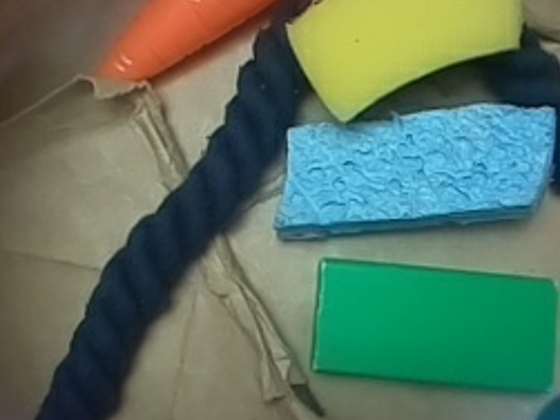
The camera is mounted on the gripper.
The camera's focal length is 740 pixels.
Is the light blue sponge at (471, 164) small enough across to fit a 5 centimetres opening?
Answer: yes
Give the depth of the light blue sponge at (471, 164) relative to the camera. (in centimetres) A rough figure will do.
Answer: 18
